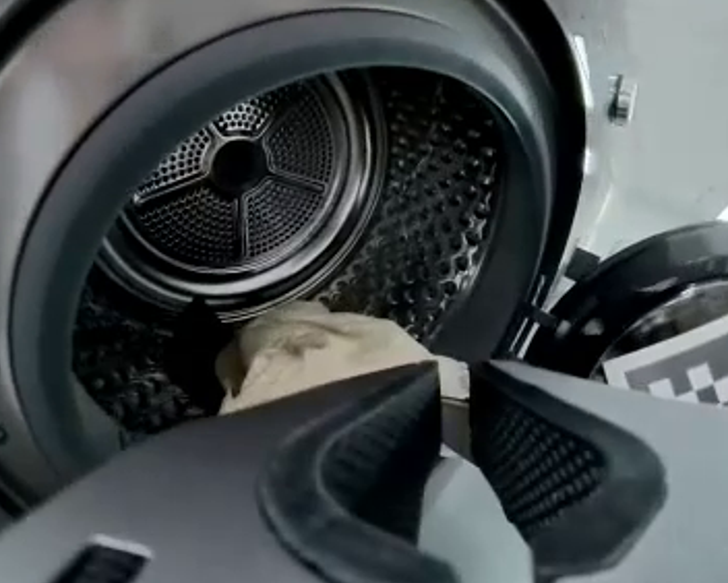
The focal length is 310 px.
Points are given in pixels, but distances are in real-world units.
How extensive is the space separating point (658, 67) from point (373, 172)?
9.824 feet

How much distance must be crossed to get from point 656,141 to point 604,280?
13.951 ft

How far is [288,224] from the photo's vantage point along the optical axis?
63.5 centimetres

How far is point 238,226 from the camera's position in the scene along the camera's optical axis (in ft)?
1.92

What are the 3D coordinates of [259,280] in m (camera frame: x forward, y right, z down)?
(0.648, -0.209, -0.018)

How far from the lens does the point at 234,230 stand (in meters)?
0.59

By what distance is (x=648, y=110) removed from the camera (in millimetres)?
2017

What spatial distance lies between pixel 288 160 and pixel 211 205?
6.34 inches

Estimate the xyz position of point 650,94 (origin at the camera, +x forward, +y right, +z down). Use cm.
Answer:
(177.0, 272.3, -182.2)

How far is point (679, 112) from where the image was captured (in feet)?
5.61

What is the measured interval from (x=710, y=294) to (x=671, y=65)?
2.98m

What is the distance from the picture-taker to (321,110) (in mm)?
542

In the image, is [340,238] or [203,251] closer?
[203,251]

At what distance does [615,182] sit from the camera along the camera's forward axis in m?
3.87

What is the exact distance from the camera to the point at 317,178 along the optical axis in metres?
0.61

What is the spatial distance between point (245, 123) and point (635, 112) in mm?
3938

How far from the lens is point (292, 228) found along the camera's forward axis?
64.3 cm

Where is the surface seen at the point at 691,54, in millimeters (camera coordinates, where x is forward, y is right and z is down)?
(1044, 2415, -1693)

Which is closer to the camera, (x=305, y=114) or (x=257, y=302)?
(x=305, y=114)

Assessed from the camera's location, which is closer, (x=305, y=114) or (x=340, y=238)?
(x=305, y=114)

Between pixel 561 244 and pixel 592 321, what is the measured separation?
0.09 meters
